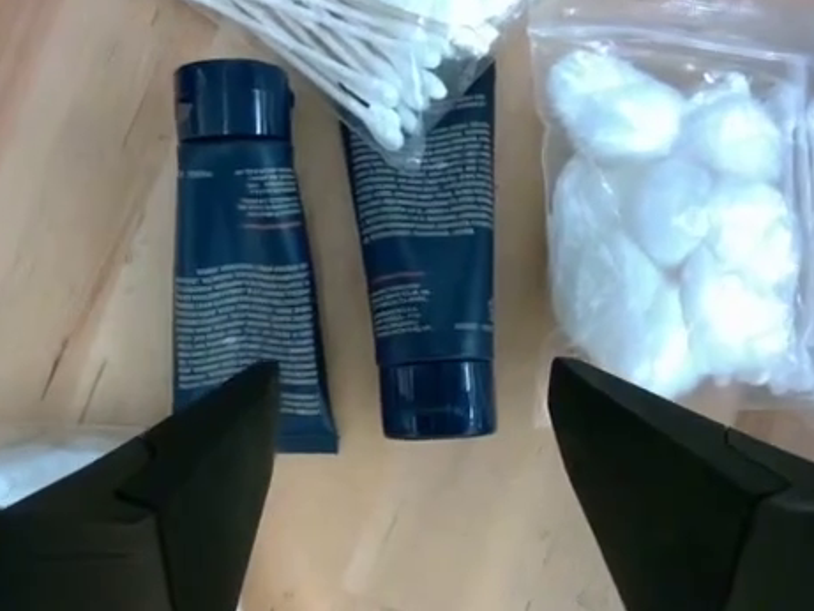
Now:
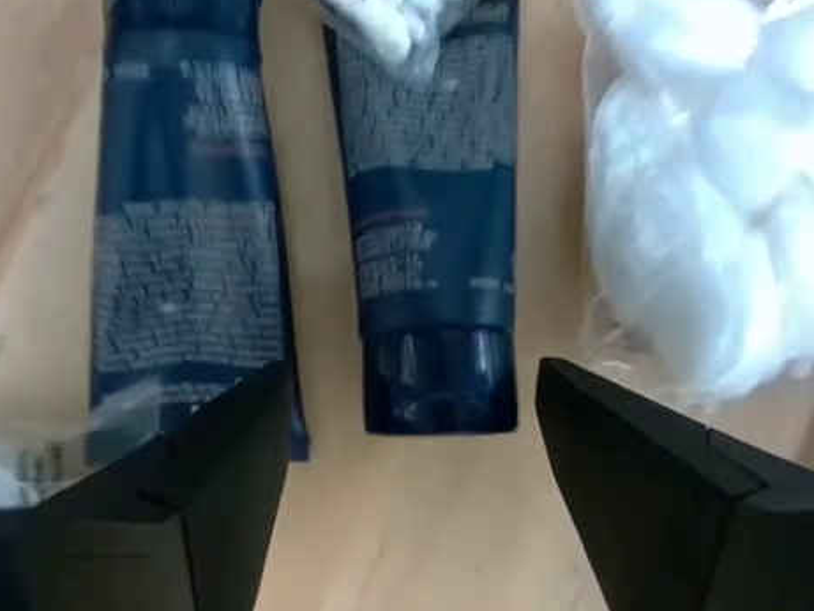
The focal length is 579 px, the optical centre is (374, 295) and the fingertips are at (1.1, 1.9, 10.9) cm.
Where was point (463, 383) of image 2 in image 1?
[452, 401]
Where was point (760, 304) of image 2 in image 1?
[671, 338]
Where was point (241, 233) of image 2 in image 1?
[282, 287]
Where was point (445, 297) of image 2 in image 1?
[438, 337]
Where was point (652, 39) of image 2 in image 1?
[596, 130]
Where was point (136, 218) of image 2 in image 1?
[205, 278]
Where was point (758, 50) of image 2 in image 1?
[680, 136]
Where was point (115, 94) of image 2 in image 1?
[187, 188]
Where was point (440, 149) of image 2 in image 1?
[433, 219]
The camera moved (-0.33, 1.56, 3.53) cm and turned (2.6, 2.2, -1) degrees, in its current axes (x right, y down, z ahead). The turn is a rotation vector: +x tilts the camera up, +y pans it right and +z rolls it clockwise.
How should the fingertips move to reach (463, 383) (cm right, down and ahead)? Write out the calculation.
In image 1: (452, 401)
Lens distortion: small
Without the rotation = (452, 401) rotated by (-2.6, -2.2, 1) degrees = (428, 429)
Disparity in y = 429 - 383 = 46 px
Pixels from centre = 429 - 295 = 134 px
Depth = (focal length · move down - pixels from centre · move ahead) / disparity = (579 · 1.56 - 134 · 3.53) / 46 = (903.24 - 473.02) / 46 = 430.22 / 46 = 9.4 cm
Right of the camera = (x - centre x) · depth / focal length = (463 - 374) · 9.4 / 579 = 1.4 cm
Down from the camera = (y - centre y) · depth / focal length = (383 - 295) · 9.4 / 579 = 1.4 cm
From the fingertips = (right, down, depth) - fingertips = (1.4, 1.4, 9.4) - (1.1, 1.9, 10.9) = (0.3, -0.5, -1.5) cm
Between the fingers? yes
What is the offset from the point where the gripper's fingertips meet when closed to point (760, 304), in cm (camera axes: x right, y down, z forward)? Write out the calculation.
In image 1: (671, 338)
Lens distortion: small
Without the rotation = (671, 338) rotated by (-2.6, -2.2, 1) degrees = (644, 368)
Disparity in x = 644 - 760 = -116 px
Pixels from centre = 644 - 374 = 270 px
Depth = (focal length · move right - pixels from centre · move ahead) / disparity = (579 · (-0.33) - 270 · 3.53) / (-116) = (-191.07 - 953.1) / (-116) = -1144.17 / (-116) = 9.9 cm
Right of the camera = (x - centre x) · depth / focal length = (760 - 374) · 9.9 / 579 = 6.6 cm
Down from the camera = (y - centre y) · depth / focal length = (304 - 295) · 9.9 / 579 = 0.2 cm
From the fingertips = (right, down, depth) - fingertips = (6.6, 0.2, 9.9) - (1.1, 1.9, 10.9) = (5.5, -1.7, -1.0) cm
Between the fingers? no
